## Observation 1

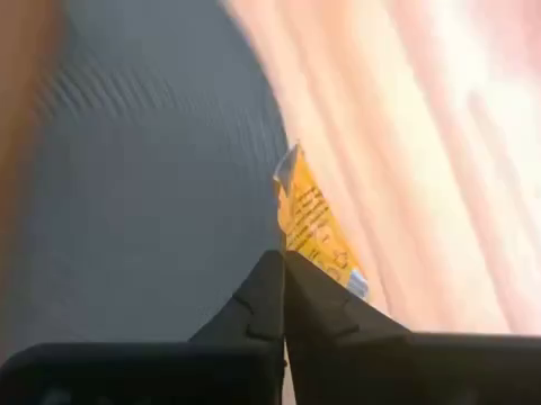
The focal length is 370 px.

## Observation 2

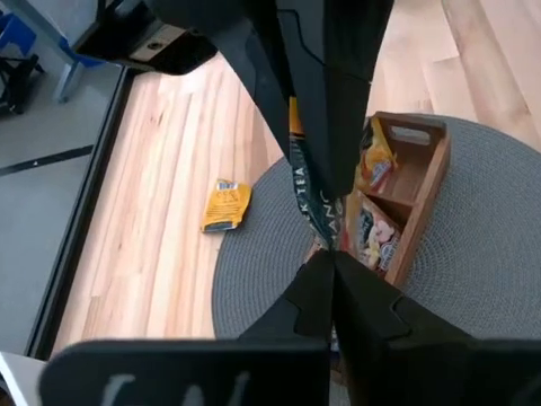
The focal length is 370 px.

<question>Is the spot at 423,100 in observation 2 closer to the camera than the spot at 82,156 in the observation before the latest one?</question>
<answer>no</answer>
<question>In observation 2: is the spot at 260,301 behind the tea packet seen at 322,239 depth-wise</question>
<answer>yes</answer>
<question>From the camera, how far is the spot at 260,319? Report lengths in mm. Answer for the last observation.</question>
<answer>66</answer>
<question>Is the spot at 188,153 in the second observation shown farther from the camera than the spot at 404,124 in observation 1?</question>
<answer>yes</answer>
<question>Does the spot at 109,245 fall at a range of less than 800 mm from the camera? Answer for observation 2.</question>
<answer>yes</answer>
